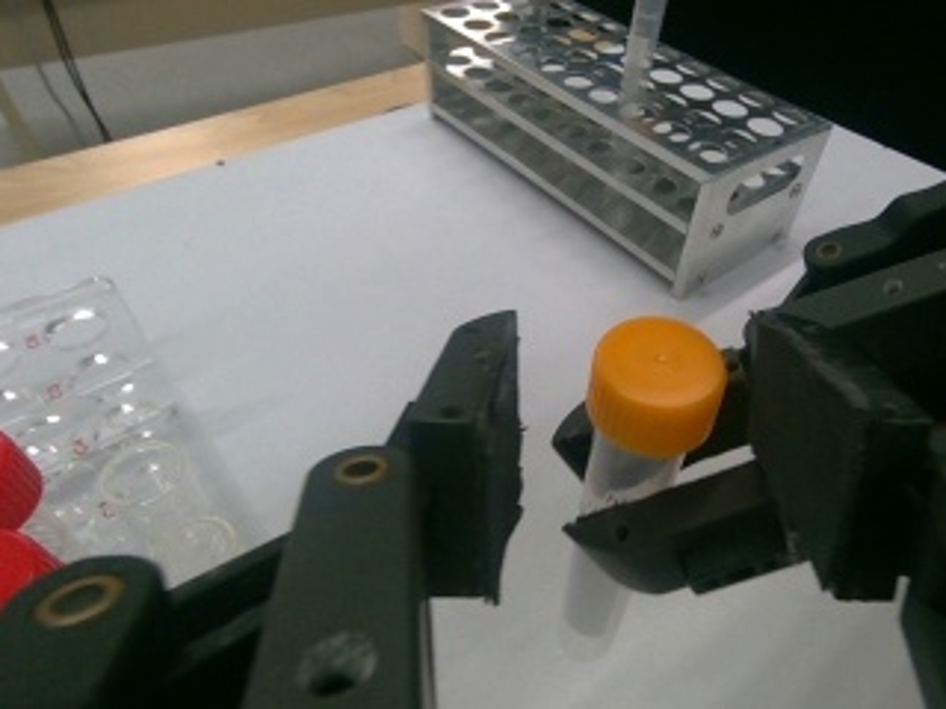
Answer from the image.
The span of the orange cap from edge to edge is 2 cm.
